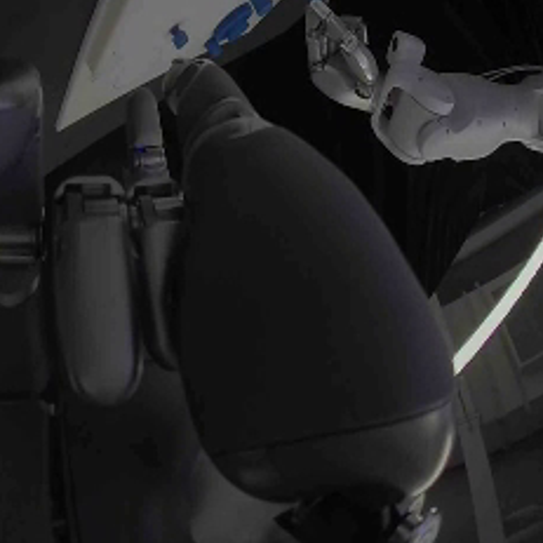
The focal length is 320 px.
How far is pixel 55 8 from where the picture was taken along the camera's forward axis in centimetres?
12.0

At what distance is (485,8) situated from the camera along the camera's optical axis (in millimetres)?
1057

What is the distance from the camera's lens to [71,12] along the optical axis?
0.444ft

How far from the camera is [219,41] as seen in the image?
1.213 ft

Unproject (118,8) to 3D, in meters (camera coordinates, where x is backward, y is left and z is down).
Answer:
(-0.141, 0.087, -0.119)

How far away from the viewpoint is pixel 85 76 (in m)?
0.204

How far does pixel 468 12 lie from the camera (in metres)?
1.048

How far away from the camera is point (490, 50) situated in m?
1.117

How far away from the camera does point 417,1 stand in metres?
0.996

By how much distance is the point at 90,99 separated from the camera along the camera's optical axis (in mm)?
257
